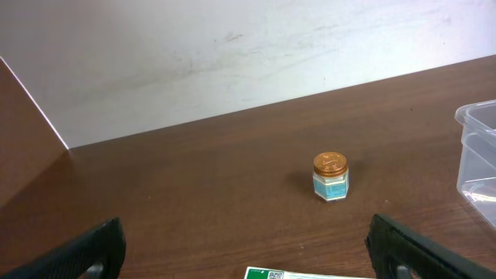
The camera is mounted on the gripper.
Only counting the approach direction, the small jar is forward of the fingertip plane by 7.0 inches.
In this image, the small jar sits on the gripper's right.
